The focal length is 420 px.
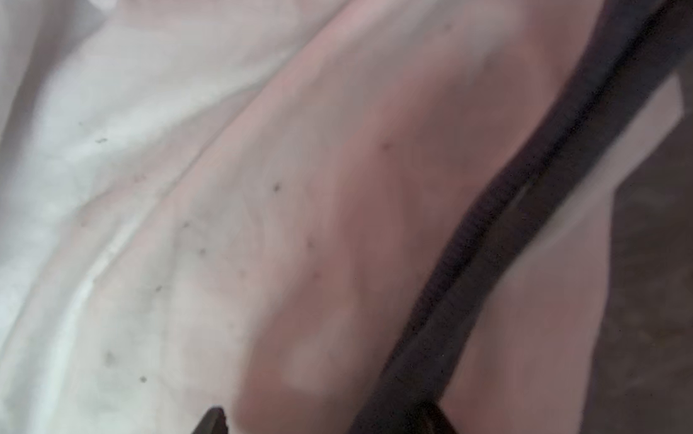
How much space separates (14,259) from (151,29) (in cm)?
6.3

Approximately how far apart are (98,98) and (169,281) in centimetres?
4.2

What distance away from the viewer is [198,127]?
0.10m

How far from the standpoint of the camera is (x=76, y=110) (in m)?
0.09

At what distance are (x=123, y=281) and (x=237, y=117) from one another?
45 mm

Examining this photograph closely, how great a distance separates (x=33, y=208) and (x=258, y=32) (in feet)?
0.22

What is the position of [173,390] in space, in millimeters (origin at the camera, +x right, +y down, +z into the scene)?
(-41, 38, 99)

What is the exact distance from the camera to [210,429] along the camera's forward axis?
0.279 ft

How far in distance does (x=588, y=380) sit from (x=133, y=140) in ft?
0.37

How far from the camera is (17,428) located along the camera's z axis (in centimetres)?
10.1

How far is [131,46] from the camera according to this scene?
0.290ft

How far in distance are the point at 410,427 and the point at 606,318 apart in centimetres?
4.8

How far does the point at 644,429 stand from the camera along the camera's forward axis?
0.10 meters

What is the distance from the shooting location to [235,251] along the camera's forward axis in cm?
9.9

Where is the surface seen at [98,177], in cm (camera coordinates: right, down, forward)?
(-5.9, -0.9, 9.6)

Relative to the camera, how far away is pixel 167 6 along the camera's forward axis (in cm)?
8.8

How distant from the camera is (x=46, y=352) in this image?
0.10m

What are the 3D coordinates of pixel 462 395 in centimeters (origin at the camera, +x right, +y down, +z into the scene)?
(2.5, 3.6, 9.6)
